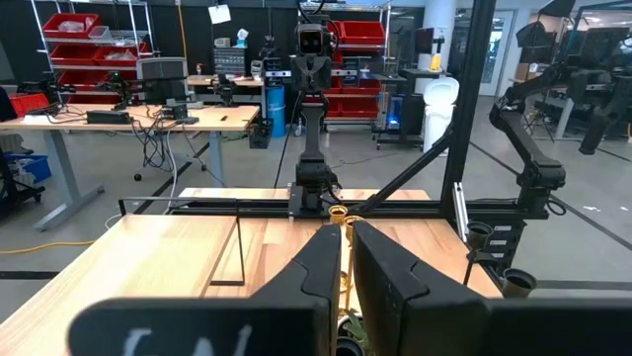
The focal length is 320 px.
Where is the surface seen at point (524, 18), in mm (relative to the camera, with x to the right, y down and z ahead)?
(3060, -2414, 4692)

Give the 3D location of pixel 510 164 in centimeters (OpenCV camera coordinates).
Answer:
(219.4, -18.9, 363.9)

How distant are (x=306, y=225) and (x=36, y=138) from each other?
12.009ft

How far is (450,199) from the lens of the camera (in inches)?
32.81

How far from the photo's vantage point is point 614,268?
80.00 inches

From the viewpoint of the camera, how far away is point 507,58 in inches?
193.06

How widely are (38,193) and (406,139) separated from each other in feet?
12.698

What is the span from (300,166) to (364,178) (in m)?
2.487

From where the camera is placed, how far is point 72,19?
13.248 feet

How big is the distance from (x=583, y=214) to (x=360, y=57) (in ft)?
10.169

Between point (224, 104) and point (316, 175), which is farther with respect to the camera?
point (224, 104)

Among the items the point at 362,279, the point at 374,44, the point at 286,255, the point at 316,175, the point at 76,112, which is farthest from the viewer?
the point at 374,44

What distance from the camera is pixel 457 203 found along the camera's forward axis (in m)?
0.802

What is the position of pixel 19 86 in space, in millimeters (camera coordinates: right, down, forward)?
(-2151, -679, 2275)

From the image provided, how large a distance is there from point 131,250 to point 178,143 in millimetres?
3694

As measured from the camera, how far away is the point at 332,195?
866 mm

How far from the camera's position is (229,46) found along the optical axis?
441.1 centimetres

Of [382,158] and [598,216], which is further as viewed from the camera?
[382,158]

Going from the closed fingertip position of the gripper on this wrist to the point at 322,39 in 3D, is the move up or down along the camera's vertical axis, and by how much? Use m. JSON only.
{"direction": "up", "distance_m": 0.284}

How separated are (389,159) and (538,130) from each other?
116.28 inches

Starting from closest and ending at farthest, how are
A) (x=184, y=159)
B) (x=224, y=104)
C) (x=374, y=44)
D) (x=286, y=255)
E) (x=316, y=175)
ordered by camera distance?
(x=286, y=255)
(x=316, y=175)
(x=224, y=104)
(x=184, y=159)
(x=374, y=44)

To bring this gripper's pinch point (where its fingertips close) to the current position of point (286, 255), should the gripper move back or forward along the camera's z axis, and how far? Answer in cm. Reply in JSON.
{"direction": "forward", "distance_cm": 58.9}

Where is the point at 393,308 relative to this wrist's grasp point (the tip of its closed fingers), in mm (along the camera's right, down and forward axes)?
(5, 7, -44)

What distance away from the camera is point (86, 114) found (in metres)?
2.011

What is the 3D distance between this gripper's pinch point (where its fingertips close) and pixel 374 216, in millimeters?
762

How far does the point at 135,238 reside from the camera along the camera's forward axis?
48.6cm

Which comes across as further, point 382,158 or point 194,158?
point 382,158
